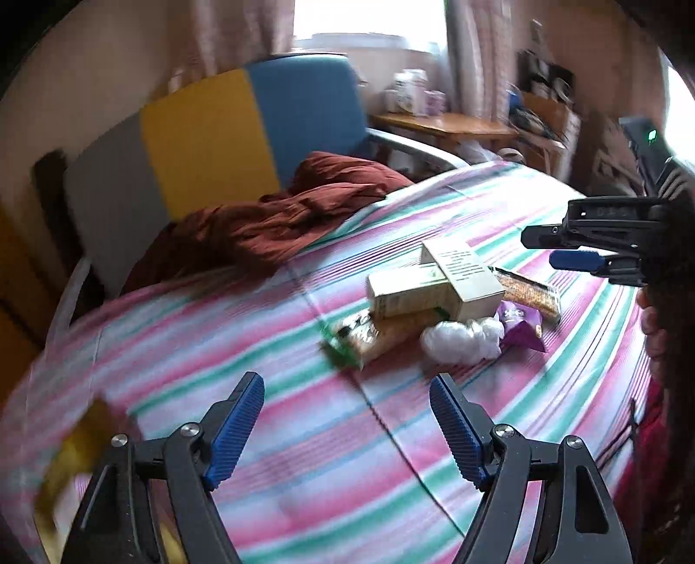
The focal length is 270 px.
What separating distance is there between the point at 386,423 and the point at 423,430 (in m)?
0.031

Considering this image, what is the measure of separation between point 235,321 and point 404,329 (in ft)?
0.611

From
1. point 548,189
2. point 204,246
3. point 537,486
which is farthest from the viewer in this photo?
point 548,189

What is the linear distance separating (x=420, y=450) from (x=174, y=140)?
3.099ft

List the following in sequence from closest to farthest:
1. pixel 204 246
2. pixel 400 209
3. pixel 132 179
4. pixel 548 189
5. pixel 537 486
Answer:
pixel 537 486
pixel 204 246
pixel 400 209
pixel 548 189
pixel 132 179

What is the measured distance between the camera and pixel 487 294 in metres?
0.218

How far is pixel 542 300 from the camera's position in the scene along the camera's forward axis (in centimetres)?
24.4

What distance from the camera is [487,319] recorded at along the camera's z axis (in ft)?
0.684

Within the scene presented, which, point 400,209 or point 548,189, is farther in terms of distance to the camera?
point 548,189

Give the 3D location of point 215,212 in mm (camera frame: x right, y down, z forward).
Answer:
(-174, -121, 311)

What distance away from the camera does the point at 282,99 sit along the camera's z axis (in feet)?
2.172

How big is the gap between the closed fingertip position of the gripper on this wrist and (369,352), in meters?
0.100

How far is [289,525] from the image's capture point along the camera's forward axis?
14.6 centimetres

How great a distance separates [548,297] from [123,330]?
577 millimetres

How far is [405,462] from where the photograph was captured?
173mm

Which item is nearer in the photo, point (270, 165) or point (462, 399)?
point (462, 399)

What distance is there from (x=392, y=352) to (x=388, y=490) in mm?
125

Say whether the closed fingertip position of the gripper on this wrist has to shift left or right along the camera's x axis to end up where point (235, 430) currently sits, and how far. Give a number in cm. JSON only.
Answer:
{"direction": "left", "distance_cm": 4.0}

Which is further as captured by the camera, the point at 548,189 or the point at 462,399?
the point at 548,189

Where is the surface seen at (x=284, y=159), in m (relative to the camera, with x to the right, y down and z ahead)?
(-0.202, -0.476, 0.772)

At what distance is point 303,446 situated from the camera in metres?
0.190

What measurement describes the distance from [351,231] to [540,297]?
10.73 inches

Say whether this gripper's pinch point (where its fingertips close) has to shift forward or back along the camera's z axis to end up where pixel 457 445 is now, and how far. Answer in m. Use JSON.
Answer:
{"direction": "back", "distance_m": 0.049}

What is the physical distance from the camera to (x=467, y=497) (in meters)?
0.145

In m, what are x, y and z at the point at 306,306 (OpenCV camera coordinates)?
(-0.043, 0.003, 0.293)

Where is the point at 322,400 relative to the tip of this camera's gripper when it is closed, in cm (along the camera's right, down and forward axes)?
(-1.9, 4.8, 8.7)

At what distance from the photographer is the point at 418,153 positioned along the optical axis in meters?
0.694
